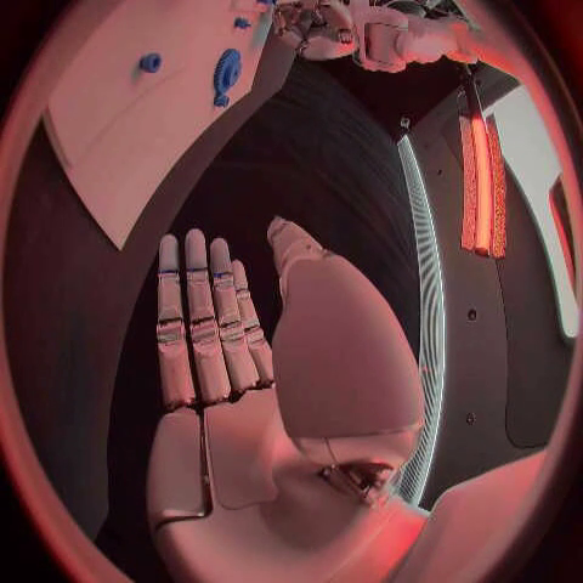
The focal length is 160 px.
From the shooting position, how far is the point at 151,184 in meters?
0.155
